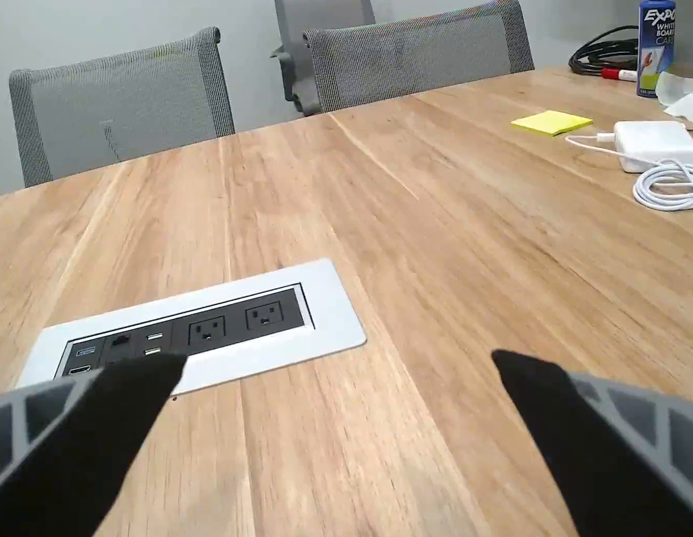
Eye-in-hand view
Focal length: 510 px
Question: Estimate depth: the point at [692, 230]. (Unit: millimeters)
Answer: 384 millimeters

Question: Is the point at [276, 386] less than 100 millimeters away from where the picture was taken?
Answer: nope

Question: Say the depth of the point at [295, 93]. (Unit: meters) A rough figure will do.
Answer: 2.17 meters

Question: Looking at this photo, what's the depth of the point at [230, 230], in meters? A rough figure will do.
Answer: 0.51 meters

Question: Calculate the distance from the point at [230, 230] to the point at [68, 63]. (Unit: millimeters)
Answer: 2218 millimeters

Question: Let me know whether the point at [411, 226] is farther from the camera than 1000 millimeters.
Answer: nope

